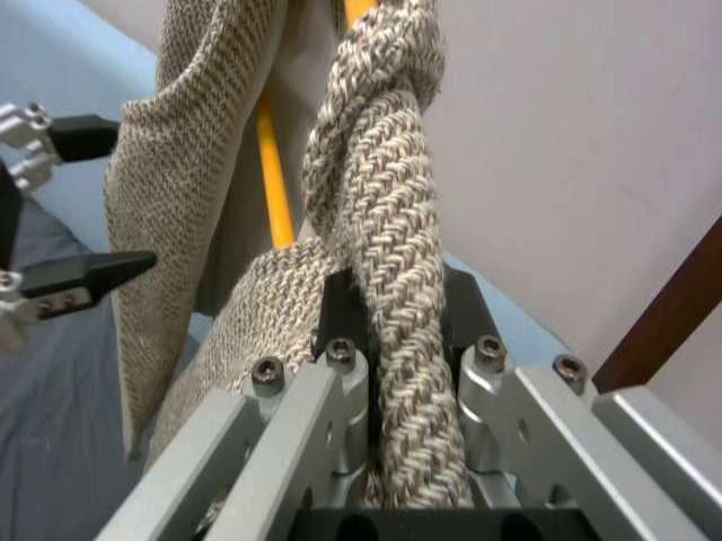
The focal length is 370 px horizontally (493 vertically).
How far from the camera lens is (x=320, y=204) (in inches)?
5.00

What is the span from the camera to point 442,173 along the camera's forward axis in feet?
2.120

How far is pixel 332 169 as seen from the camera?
119 mm
